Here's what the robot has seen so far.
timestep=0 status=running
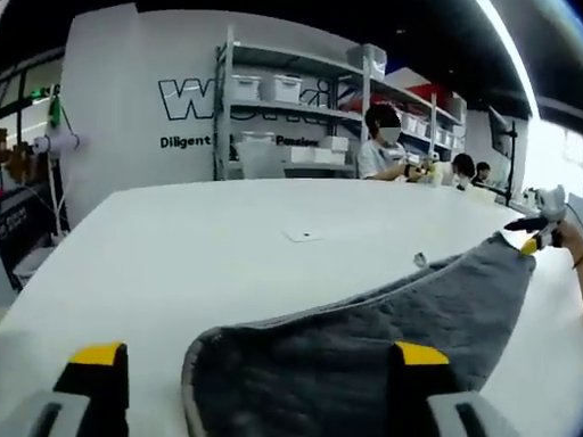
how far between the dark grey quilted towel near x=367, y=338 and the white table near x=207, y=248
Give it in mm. 273mm.
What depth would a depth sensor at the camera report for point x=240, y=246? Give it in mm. 375mm.
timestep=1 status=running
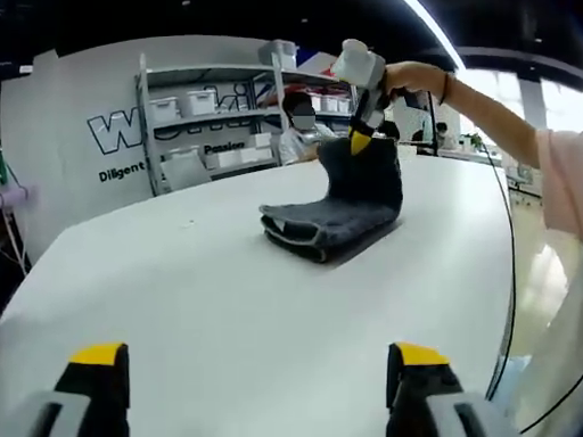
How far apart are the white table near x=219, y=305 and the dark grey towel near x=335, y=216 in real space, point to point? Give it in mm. 210mm.
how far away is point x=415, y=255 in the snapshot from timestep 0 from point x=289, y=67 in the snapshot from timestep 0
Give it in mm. 2941mm.
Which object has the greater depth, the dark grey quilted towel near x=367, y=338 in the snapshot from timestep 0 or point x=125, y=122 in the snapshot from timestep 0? Point x=125, y=122 in the snapshot from timestep 0.
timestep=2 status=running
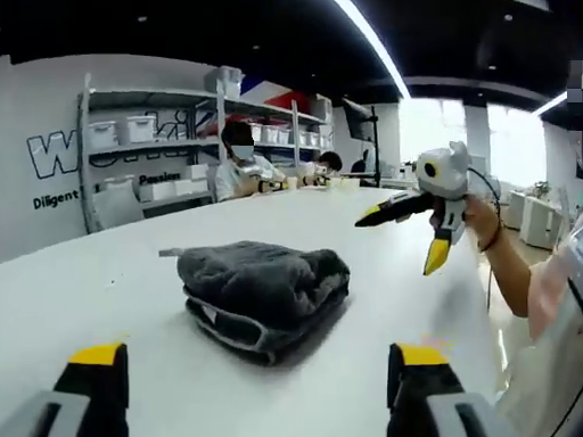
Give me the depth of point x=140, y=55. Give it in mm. 2263mm.
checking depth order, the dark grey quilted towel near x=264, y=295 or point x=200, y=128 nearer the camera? The dark grey quilted towel near x=264, y=295.
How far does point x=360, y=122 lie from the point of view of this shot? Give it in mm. 2007mm.
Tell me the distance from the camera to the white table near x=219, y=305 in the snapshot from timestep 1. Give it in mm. 234mm.
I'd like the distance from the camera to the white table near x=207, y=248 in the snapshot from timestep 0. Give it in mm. 356mm.
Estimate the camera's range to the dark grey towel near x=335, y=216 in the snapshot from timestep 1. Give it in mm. 356mm.
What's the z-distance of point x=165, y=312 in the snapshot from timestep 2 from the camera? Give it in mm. 282mm.
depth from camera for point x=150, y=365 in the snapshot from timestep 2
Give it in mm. 181mm.
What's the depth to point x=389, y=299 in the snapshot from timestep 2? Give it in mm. 311mm.
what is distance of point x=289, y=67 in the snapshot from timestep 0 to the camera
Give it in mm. 2566mm.
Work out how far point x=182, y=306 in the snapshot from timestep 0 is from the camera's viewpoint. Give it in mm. 221mm.
